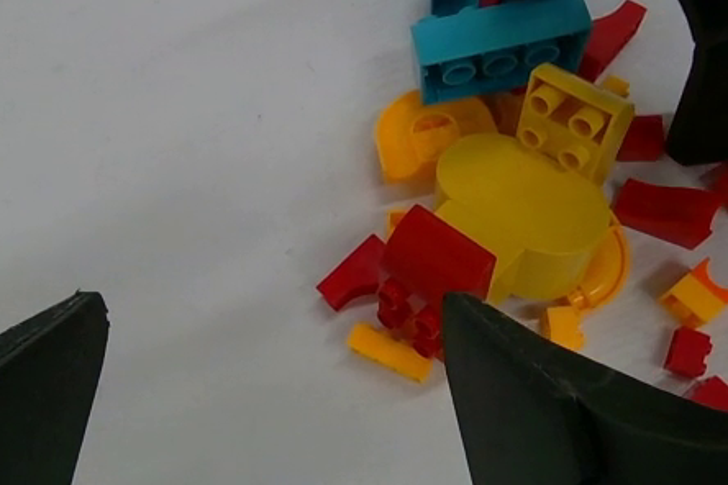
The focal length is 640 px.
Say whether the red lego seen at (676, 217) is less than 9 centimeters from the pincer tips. No.
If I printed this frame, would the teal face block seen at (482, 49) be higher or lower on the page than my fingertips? Higher.
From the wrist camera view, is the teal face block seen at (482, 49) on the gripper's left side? No.
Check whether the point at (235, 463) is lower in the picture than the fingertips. Yes.
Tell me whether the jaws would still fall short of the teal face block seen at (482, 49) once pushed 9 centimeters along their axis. Yes.
